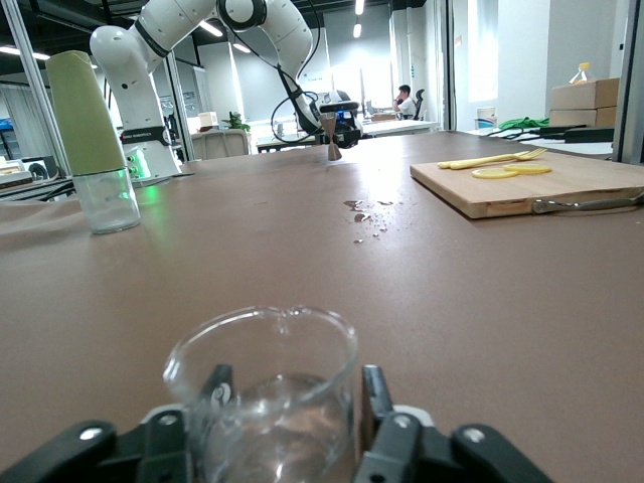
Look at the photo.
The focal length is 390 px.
[request] Tell me the up/down offset of the wooden cutting board @ x=578, y=178 relative to the end effector's line of sight in the wrist image.
A: up: 10.1 centimeters
B: down: 10.1 centimeters
[reply] A: up: 10.1 centimeters
[request] Tell me whether the wooden cutting board @ x=578, y=178 is left or right of the end effector.
A: left
B: right
[reply] B: right
[request] The wooden cutting board @ x=578, y=178 — how far ahead of the fingertips along the approach axis?
A: 28.8 centimeters
B: 13.5 centimeters
[reply] A: 28.8 centimeters
